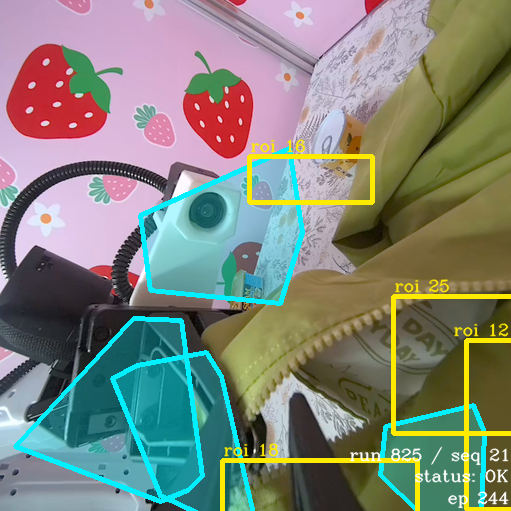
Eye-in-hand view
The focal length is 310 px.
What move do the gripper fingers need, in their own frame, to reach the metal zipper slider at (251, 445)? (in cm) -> left: 0.2 centimetres; down: 2.0 centimetres; forward: 0.3 centimetres
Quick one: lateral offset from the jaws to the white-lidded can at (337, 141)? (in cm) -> right: 10.6 centimetres
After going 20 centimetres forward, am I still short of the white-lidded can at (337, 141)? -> yep
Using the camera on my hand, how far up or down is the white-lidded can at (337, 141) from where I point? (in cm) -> up: 1.4 centimetres
